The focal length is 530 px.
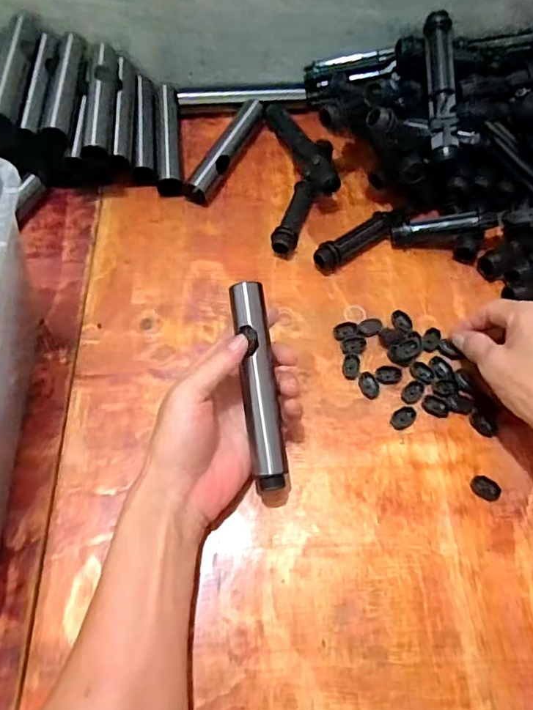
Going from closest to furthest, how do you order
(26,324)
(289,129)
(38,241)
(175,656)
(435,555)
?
1. (175,656)
2. (435,555)
3. (26,324)
4. (38,241)
5. (289,129)

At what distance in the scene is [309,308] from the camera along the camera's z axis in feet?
1.584

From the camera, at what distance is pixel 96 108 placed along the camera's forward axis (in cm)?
49.8

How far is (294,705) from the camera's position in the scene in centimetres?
34.1

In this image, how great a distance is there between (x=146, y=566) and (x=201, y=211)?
1.096 ft

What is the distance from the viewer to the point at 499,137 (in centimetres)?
50.6

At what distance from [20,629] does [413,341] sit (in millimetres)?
367

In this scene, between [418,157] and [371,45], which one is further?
[371,45]

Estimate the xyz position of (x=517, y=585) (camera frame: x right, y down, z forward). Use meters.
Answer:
(0.180, 0.165, 0.379)

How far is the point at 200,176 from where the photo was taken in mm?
517

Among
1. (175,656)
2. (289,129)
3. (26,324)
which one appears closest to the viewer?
(175,656)

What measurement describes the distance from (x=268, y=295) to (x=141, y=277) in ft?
0.386

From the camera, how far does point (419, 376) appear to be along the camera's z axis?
45.0cm

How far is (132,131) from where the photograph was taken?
1.752 feet

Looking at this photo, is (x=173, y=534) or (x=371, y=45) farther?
(x=371, y=45)

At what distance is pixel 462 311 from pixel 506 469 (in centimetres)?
14.5

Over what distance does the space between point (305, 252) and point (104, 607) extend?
0.340 meters

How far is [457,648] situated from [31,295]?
435 millimetres

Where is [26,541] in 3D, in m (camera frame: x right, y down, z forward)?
(-0.172, 0.134, 0.383)

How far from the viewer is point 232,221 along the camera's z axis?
0.523 metres

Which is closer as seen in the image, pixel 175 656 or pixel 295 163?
pixel 175 656

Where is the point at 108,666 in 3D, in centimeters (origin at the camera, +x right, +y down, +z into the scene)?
(-9.1, 17.9, 30.5)

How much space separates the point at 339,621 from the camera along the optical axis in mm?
364
